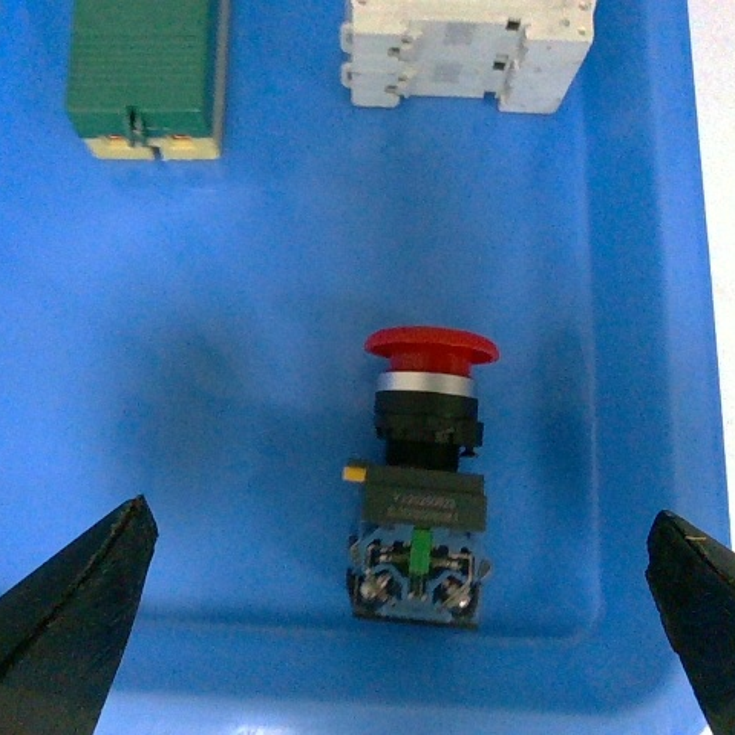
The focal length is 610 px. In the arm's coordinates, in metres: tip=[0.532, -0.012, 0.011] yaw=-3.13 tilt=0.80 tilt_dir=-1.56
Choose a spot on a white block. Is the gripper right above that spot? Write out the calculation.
White block: at (466, 55)
Going straight down, the gripper lands at: (367, 519)
Offset right in the image ≈ 0.032 m
Offset up in the image ≈ 0.145 m
Image right, in the arm's axes = (cos(yaw), sin(yaw)) = (cos(-3.13), sin(-3.13)) = (-1.000, -0.012)
Image up, in the arm's axes = (-sin(yaw), cos(yaw)) = (0.012, -1.000)
Move = offset right × image right + offset up × image up = 0.032 × (-1.000, -0.012) + 0.145 × (0.012, -1.000) = (-0.030, -0.145) m
New position = tip + move = (0.532, -0.012) + (-0.030, -0.145) = (0.502, -0.157) m
Length of the move = √((-0.030)² + (-0.145)²) = 0.148 m
Lined up (within 0.02 m)? 0.148 ≥ 0.02, so no
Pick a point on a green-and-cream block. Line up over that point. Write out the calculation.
Green-and-cream block: at (146, 77)
Going straight down, the gripper lands at: (367, 519)
Offset right in the image ≈ -0.067 m
Offset up in the image ≈ 0.130 m
Image right, in the arm's axes = (cos(yaw), sin(yaw)) = (cos(-3.13), sin(-3.13)) = (-1.000, -0.012)
Image up, in the arm's axes = (-sin(yaw), cos(yaw)) = (0.012, -1.000)
Move = offset right × image right + offset up × image up = -0.067 × (-1.000, -0.012) + 0.130 × (0.012, -1.000) = (0.069, -0.129) m
New position = tip + move = (0.532, -0.012) + (0.069, -0.129) = (0.601, -0.141) m
Length of the move = √(0.069² + (-0.129)²) = 0.146 m
Lined up already (within 0.02 m)? 0.146 ≥ 0.02, so no
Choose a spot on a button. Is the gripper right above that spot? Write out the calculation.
Button: at (421, 461)
Going straight down, the gripper lands at: (367, 519)
Offset right in the image ≈ 0.014 m
Offset up in the image ≈ 0.015 m
Image right, in the arm's axes = (cos(yaw), sin(yaw)) = (cos(-3.13), sin(-3.13)) = (-1.000, -0.012)
Image up, in the arm's axes = (-sin(yaw), cos(yaw)) = (0.012, -1.000)
Move = offset right × image right + offset up × image up = 0.014 × (-1.000, -0.012) + 0.015 × (0.012, -1.000) = (-0.014, -0.015) m
New position = tip + move = (0.532, -0.012) + (-0.014, -0.015) = (0.518, -0.027) m
Length of the move = √((-0.014)² + (-0.015)²) = 0.021 m
Lined up (within 0.02 m)? 0.021 ≥ 0.02, so no
